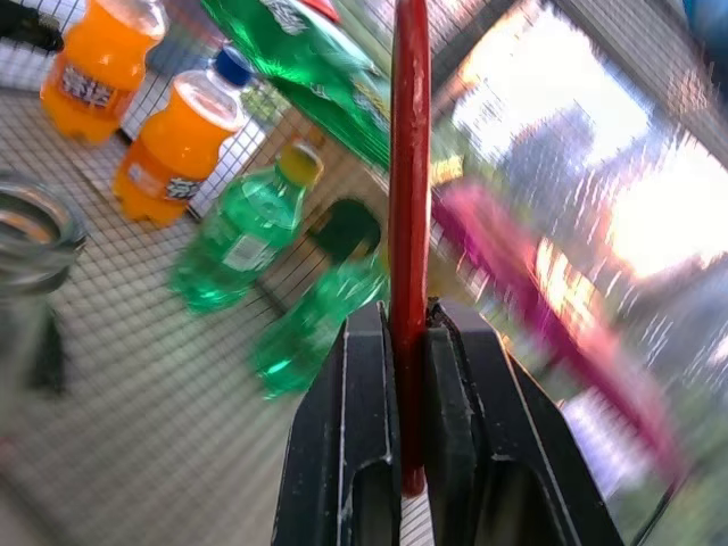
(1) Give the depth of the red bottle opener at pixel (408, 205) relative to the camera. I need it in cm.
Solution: Around 8.1 cm
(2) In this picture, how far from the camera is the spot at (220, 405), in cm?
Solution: Around 31.8 cm
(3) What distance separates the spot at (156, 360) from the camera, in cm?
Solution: Around 30.6 cm
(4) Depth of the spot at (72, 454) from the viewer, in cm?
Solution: Around 22.8 cm
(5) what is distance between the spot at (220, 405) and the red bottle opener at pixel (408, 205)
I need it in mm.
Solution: Around 283 mm
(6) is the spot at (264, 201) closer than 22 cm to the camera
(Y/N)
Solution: N
